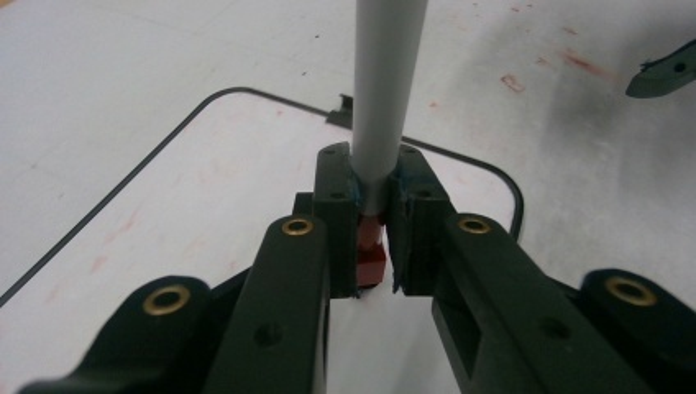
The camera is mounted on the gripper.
Q: At what distance from the camera does point (112, 36) appear? I need it in inches. Round it. Tell me briefly.
A: Depth: 9 inches.
Q: At what distance from the camera does the grey marker at (384, 89) appear? I need it in inches. Round it. Tell me briefly.
A: Depth: 3 inches.
Q: At what distance from the camera does point (619, 229) appear? I need it in inches. Round it. Tell me briefly.
A: Depth: 5 inches.
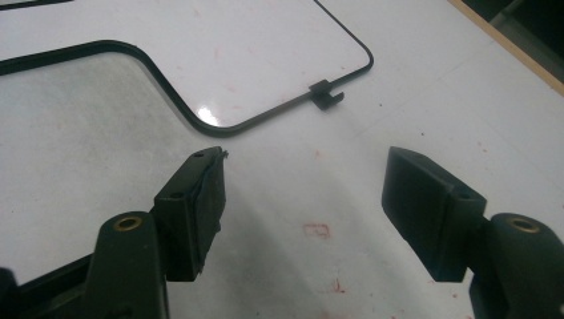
Q: At what distance from the camera does the black clip at (326, 93) appear? I need it in inches. Round it. Tell me briefly.
A: Depth: 7 inches.
Q: At what distance from the camera does point (27, 116) appear? I need it in inches. Round it. Tell me briefly.
A: Depth: 5 inches.
Q: At what distance from the camera does point (490, 198) appear? I need it in inches. Round it. Tell me briefly.
A: Depth: 8 inches.
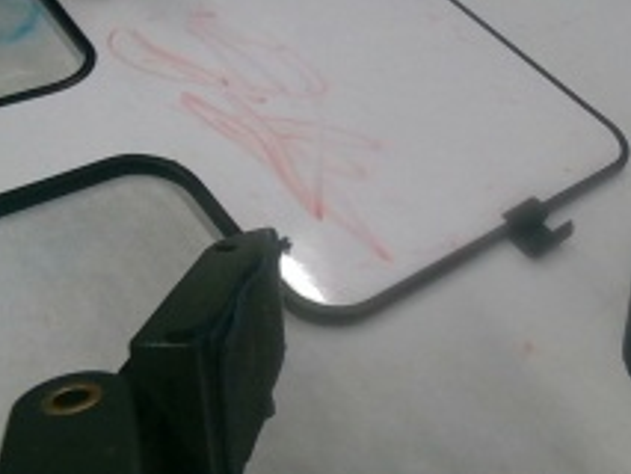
Q: At what distance from the camera does the small black clip at (537, 223) appear? I need it in inches. Round it. Tell me briefly.
A: Depth: 8 inches.
Q: At what distance from the camera does point (105, 10) appear? I need it in inches. Round it. Tell me briefly.
A: Depth: 10 inches.
Q: At what distance from the camera does point (540, 398) appear? I need it in inches. Round it. Tell me briefly.
A: Depth: 7 inches.
